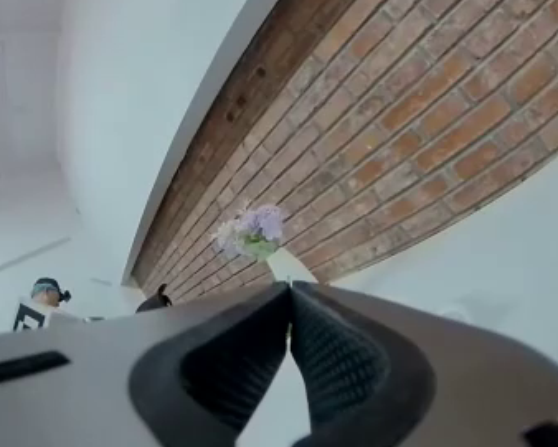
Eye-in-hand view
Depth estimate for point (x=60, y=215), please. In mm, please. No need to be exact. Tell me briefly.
Around 2355 mm.
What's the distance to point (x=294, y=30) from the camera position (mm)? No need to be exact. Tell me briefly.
Estimated at 507 mm.
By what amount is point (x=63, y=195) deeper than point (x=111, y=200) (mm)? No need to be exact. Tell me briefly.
I'd say 971 mm.
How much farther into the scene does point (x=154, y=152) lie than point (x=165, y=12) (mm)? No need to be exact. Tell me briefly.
Just about 337 mm.
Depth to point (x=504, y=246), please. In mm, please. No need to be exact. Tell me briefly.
340 mm, roughly.
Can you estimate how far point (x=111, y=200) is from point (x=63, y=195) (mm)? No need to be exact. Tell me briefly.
~1741 mm
